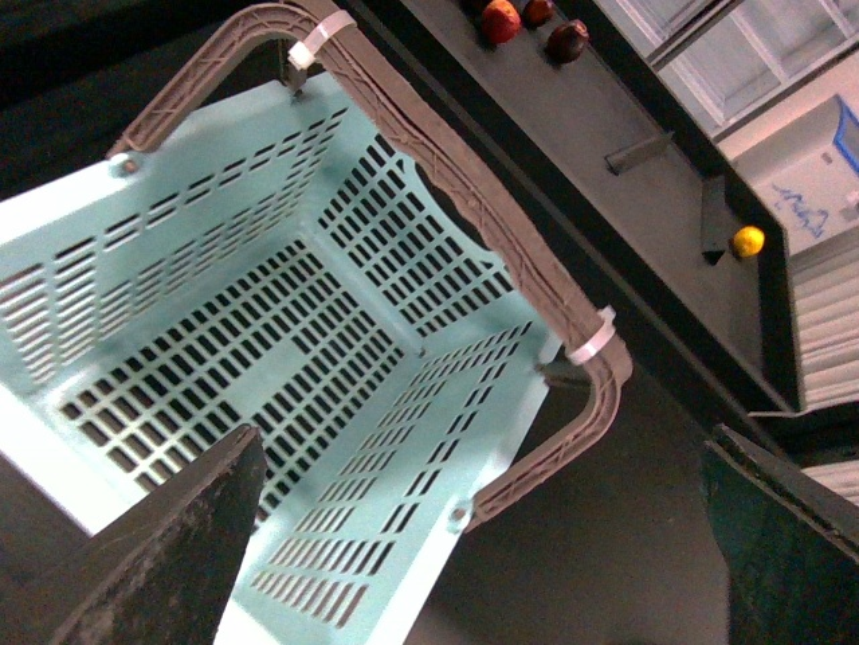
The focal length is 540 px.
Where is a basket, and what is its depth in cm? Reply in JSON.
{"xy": [263, 272], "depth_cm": 53.1}
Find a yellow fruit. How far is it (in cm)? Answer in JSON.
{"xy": [749, 238], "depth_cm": 132.2}
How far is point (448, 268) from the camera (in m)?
0.529
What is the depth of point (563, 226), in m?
0.777
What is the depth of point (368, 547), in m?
0.338
